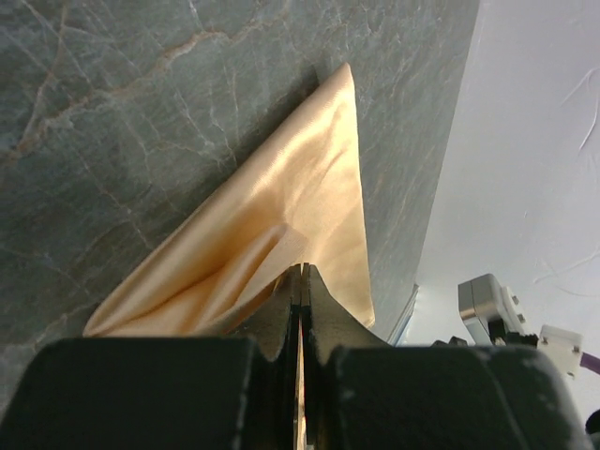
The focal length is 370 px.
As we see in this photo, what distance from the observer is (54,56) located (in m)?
0.08

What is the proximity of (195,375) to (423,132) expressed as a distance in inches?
15.55

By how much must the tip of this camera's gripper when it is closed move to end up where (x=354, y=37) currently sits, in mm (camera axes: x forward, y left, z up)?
(44, -28, 119)

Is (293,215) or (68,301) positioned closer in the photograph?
(68,301)

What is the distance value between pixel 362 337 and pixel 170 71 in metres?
0.09

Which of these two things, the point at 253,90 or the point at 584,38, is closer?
the point at 253,90

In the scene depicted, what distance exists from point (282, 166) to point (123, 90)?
0.235ft

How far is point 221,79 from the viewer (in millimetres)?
123

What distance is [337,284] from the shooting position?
0.26 m

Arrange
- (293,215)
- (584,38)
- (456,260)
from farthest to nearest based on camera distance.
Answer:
1. (456,260)
2. (584,38)
3. (293,215)

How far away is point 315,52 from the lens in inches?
6.53

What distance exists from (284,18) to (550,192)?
523 mm

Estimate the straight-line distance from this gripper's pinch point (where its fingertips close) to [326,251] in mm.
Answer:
76

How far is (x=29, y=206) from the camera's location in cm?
8.5

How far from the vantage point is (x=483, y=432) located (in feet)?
0.10

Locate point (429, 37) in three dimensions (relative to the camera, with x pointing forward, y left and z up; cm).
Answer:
(30.2, -10.3, 15.6)

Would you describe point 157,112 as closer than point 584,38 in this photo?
Yes

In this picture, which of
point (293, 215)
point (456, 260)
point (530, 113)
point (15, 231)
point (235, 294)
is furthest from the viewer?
point (456, 260)

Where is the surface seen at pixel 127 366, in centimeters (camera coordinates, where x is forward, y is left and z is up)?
(3.2, 1.6, -1.2)

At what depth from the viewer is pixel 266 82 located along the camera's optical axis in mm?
143

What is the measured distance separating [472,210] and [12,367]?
61.0cm

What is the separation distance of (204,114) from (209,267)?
0.183 ft

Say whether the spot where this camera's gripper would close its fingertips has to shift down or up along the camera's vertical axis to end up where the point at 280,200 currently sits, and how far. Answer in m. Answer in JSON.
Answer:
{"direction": "up", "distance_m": 0.030}

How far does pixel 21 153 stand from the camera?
0.262 feet

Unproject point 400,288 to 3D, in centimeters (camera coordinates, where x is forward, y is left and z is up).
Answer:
(57.6, -14.9, -9.7)

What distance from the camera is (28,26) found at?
0.07m

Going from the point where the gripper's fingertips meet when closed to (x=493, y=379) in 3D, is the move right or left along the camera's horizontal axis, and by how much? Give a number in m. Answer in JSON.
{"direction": "right", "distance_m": 0.018}
